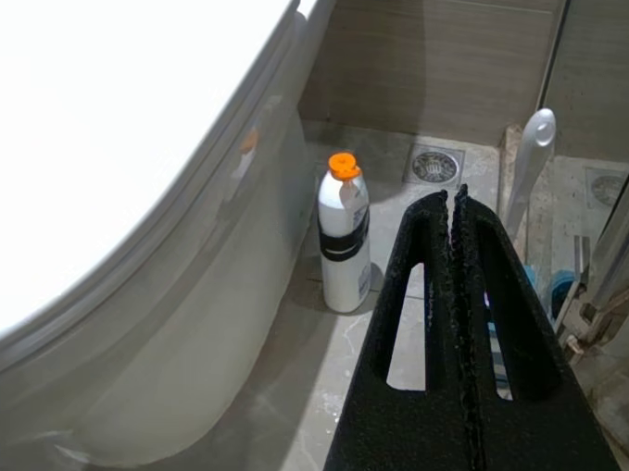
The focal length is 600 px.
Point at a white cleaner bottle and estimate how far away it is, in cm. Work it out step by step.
Pixel: (344, 234)
Edge pixels: (318, 233), (367, 232)
Size in pixels = √((367 - 318)² + (233 - 232)²) = 49 px
Real size ≈ 5.7 cm
Depth = focal length × real size / size in pixels = 600 × 5.7 / 49 = 69.8 cm
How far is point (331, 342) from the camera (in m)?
0.781
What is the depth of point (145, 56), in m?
0.461
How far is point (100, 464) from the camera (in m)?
0.693
